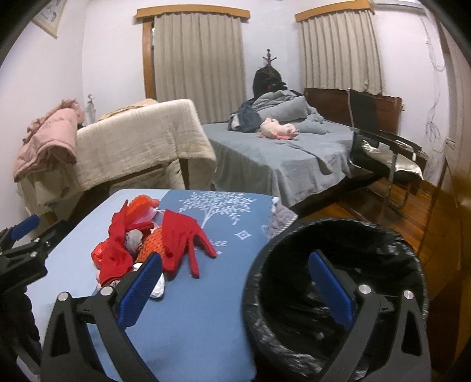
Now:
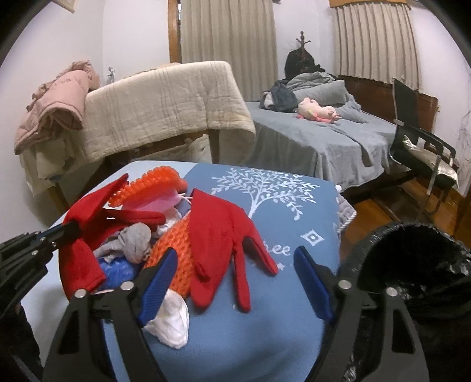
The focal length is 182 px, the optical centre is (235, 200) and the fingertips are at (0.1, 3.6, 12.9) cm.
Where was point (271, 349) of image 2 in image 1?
[211, 298]
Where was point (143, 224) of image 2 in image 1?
[138, 230]
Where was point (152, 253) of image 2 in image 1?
[142, 246]
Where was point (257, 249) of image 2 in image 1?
[203, 243]
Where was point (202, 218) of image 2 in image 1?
[169, 225]
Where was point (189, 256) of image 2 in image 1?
[162, 247]
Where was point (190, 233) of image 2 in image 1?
[163, 234]
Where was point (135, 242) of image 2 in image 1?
[134, 238]
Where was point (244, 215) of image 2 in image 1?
[195, 223]
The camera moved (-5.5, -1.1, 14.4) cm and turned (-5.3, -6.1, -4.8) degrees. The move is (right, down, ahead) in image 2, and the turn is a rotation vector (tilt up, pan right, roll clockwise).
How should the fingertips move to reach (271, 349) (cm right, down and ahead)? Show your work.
In image 1: (211, 298)
Lens distortion: too large to triangulate
Depth by eye ≈ 12.2 cm
Right of the camera ≈ 3.3 cm
Down from the camera ≈ 13.7 cm
From the fingertips = (right, down, depth) - fingertips = (3.3, 13.7, 12.2) - (0.1, 3.6, 12.9) = (3.2, 10.1, -0.7) cm
Is that point where the fingertips would close? no
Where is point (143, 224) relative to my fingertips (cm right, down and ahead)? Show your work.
In image 1: (138, 230)
Lens distortion: too large to triangulate
Depth by eye ≈ 18.0 cm
Right of the camera ≈ -10.1 cm
Down from the camera ≈ 2.6 cm
From the fingertips = (right, down, depth) - fingertips = (-10.1, 2.6, 18.0) - (0.1, 3.6, 12.9) = (-10.2, -1.0, 5.1) cm
Is that point where the fingertips would close? no
